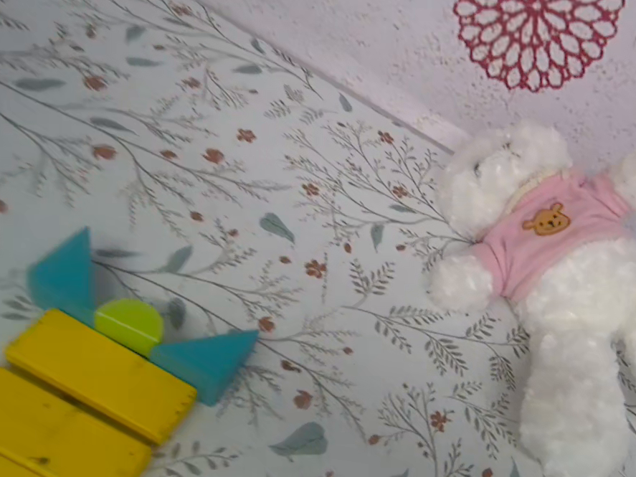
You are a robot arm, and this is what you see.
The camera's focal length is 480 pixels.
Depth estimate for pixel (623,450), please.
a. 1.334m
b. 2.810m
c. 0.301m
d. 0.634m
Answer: c
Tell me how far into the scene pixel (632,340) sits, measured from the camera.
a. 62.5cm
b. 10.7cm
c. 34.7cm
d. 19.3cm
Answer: c
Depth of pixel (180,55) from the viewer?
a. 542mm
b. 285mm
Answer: a
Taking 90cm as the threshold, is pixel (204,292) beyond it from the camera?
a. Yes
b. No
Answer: b
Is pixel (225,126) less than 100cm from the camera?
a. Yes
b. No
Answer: a
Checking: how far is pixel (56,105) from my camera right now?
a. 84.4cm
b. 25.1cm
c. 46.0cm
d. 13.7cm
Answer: c
